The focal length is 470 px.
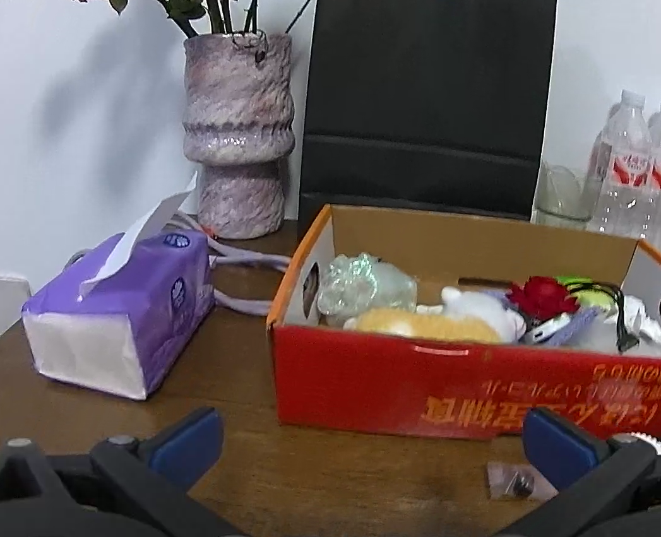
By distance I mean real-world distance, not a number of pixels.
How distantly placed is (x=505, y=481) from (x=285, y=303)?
16.3 cm

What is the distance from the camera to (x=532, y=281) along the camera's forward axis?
361 mm

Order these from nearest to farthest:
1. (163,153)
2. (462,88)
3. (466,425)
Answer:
(466,425) → (462,88) → (163,153)

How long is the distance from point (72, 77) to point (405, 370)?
70.1 cm

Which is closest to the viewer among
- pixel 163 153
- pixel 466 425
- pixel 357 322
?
pixel 466 425

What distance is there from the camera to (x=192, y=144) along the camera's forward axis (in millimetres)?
518

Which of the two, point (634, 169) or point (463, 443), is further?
point (634, 169)

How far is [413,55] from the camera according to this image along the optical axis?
45.8 centimetres

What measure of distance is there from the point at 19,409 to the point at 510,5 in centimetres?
57.1

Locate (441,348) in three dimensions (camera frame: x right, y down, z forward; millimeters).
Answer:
(58, 41, 239)

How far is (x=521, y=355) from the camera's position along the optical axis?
235 mm

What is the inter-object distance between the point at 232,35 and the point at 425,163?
0.831ft

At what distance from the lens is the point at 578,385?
237mm

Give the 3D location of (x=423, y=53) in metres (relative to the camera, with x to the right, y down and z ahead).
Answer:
(0.093, -0.228, 0.455)

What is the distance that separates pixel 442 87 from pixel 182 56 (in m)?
0.370

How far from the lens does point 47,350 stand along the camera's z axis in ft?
0.947

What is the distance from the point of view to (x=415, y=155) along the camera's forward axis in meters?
0.493

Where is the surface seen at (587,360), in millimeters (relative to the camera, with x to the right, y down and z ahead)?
(142, 50, 230)

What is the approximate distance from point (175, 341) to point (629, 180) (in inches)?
21.56

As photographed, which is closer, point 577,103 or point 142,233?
point 142,233

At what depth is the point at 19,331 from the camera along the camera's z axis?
0.365 metres

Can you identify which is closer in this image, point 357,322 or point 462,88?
point 357,322

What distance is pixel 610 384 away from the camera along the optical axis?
0.234 metres
